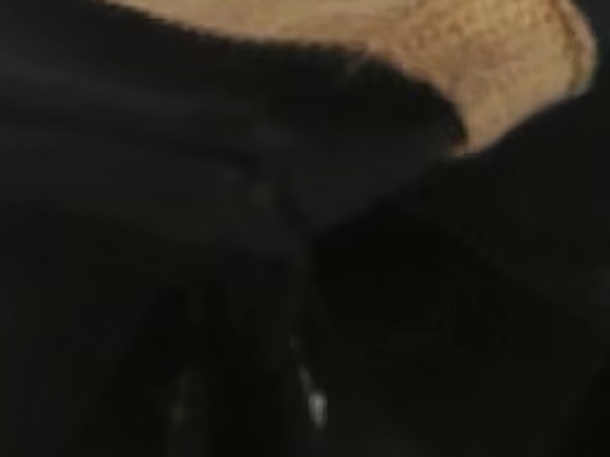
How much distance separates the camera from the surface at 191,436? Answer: 9.0 cm
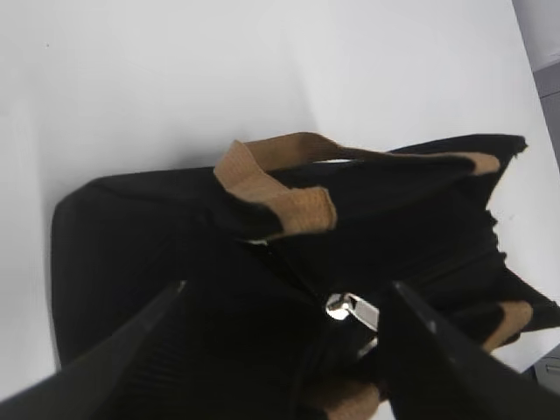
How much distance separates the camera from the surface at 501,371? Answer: 7.6 cm
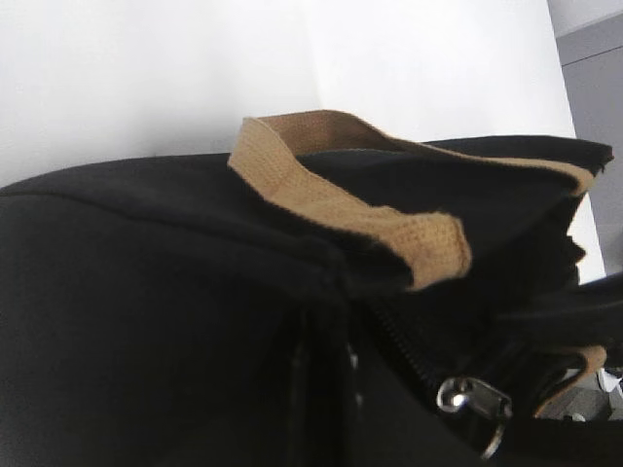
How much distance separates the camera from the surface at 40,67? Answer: 25.7 cm
